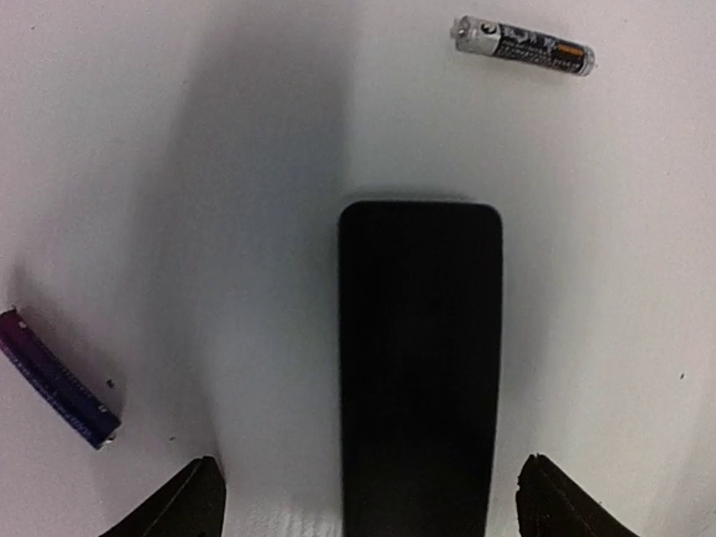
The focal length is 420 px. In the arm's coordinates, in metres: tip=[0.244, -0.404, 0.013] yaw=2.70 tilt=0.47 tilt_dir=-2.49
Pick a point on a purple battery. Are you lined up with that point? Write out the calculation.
Purple battery: at (53, 378)
Going straight down, the gripper lands at: (368, 486)
Offset right in the image ≈ -0.079 m
Offset up in the image ≈ 0.026 m
Image right, in the arm's axes = (cos(yaw), sin(yaw)) = (cos(2.70), sin(2.70)) = (-0.904, 0.427)
Image up, in the arm's axes = (-sin(yaw), cos(yaw)) = (-0.427, -0.904)
Move = offset right × image right + offset up × image up = -0.079 × (-0.904, 0.427) + 0.026 × (-0.427, -0.904) = (0.060, -0.057) m
Target = tip + move = (0.244, -0.404) + (0.060, -0.057) = (0.304, -0.461) m
Length of the move = √(0.060² + (-0.057)²) = 0.083 m
Lined up (within 0.02 m)? 0.083 ≥ 0.02, so no
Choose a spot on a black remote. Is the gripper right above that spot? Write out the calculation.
Black remote: at (418, 387)
Going straight down, the gripper lands at: (368, 486)
Offset right in the image ≈ 0.011 m
Offset up in the image ≈ 0.025 m
Image right, in the arm's axes = (cos(yaw), sin(yaw)) = (cos(2.70), sin(2.70)) = (-0.904, 0.427)
Image up, in the arm's axes = (-sin(yaw), cos(yaw)) = (-0.427, -0.904)
Move = offset right × image right + offset up × image up = 0.011 × (-0.904, 0.427) + 0.025 × (-0.427, -0.904) = (-0.021, -0.018) m
Target = tip + move = (0.244, -0.404) + (-0.021, -0.018) = (0.223, -0.422) m
Length of the move = √((-0.021)² + (-0.018)²) = 0.028 m
Lined up (within 0.02 m)? 0.028 ≥ 0.02, so no
